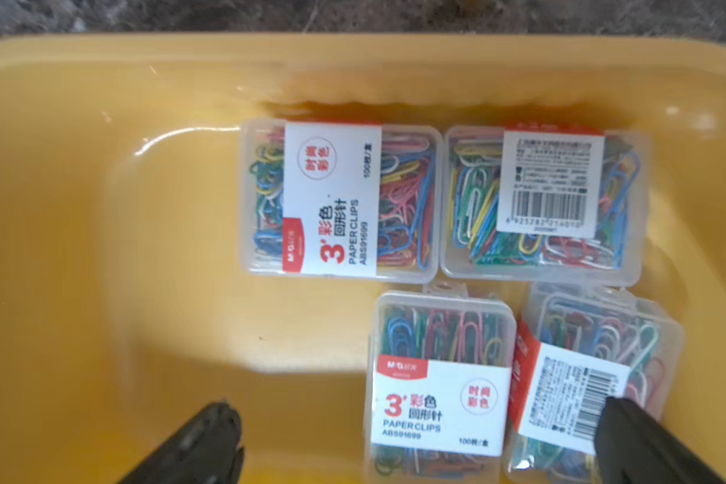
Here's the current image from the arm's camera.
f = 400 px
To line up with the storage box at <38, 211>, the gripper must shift left.
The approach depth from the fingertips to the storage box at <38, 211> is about 5.1 cm.
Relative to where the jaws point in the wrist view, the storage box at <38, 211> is 2.5 cm up.
